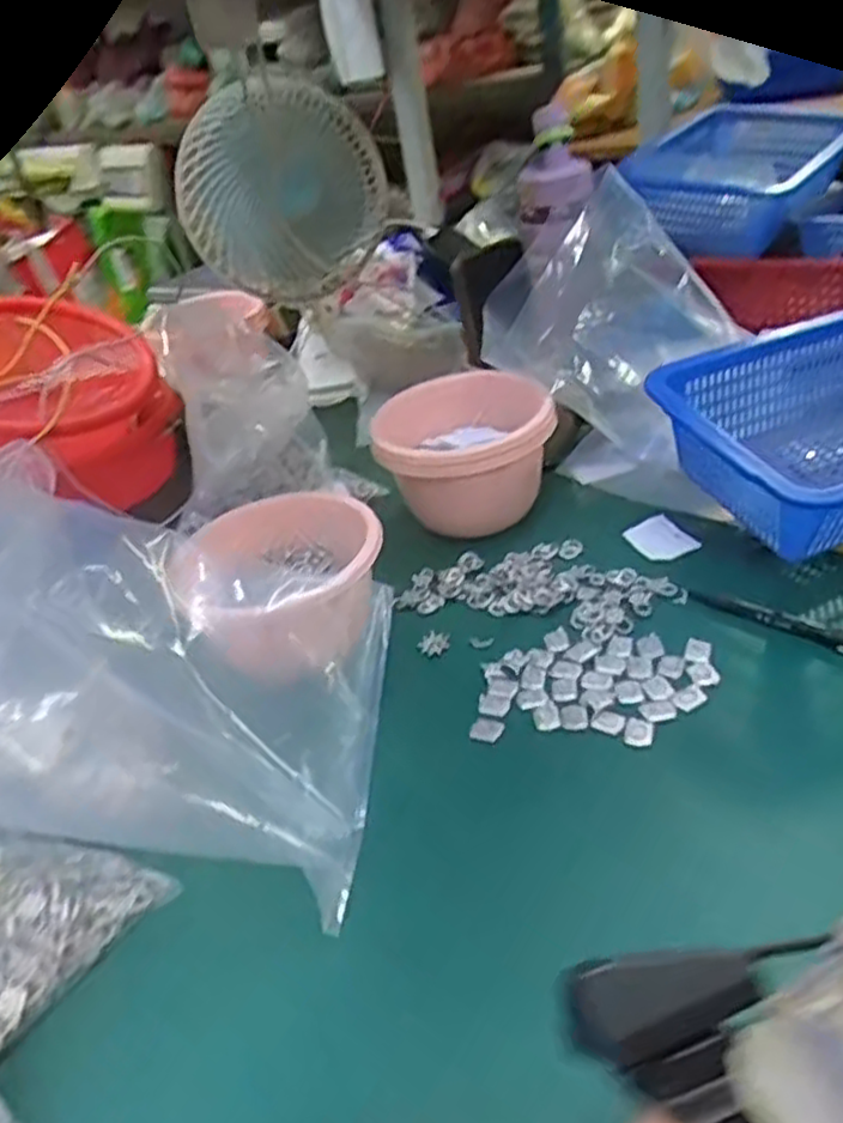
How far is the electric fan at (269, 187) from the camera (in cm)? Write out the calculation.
Endpoints: (281, 72), (281, 304)
Actual span ≈ 24.9 cm
Span in the image = 304 - 72 = 232 px
Focal length ≈ 860 px
Depth = focal length × actual span / span in the image = 860 × 24.9 / 232 = 92.3 cm
